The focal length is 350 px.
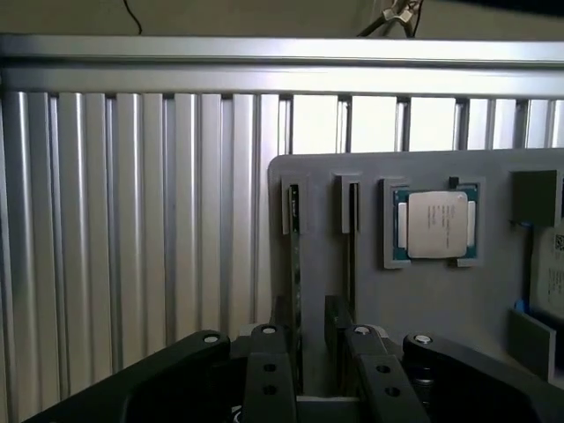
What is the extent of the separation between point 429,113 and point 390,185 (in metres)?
0.060

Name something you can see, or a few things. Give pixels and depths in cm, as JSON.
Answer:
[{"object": "CPU", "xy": [436, 225], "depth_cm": 21.8}, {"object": "grey holder", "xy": [423, 300], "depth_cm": 23.6}, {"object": "ribbed metal table", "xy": [133, 221], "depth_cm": 24.2}, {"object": "ram", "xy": [295, 265], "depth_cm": 22.8}]

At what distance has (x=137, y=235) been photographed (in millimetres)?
242

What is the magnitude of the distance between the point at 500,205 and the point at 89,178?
0.924 feet

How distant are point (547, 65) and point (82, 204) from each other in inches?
13.07

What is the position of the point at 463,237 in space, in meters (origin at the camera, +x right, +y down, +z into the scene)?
(0.115, 0.014, 0.218)

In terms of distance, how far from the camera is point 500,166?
22.9 centimetres

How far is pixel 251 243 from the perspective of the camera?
0.242 meters

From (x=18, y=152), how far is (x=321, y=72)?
8.51 inches

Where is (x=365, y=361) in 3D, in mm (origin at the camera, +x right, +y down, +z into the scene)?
(22, 38, 91)

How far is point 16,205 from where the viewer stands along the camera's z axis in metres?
0.242

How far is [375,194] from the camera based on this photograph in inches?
9.08

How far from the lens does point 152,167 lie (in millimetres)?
239

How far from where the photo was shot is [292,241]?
0.705 ft

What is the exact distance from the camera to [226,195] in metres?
0.240
